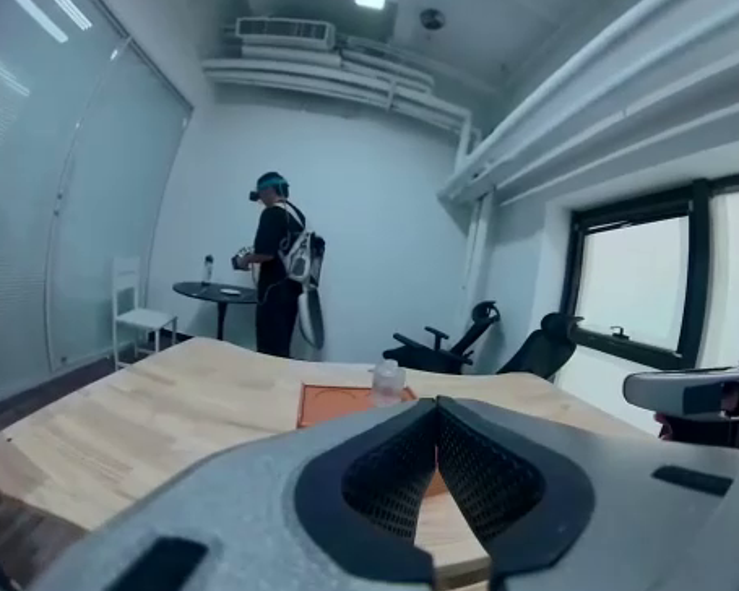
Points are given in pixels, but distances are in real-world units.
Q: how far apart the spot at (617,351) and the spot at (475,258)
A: That's roughly 127.3 centimeters.
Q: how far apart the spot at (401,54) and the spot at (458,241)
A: That's roughly 188.4 centimeters.
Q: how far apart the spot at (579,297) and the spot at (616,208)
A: That's roughly 64.2 centimeters.
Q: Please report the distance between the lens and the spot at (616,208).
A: The spot at (616,208) sits about 95.3 centimeters away.
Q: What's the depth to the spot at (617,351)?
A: I'd say 90.8 centimeters.
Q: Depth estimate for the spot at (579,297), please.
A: Roughly 127.0 centimeters from the viewpoint.
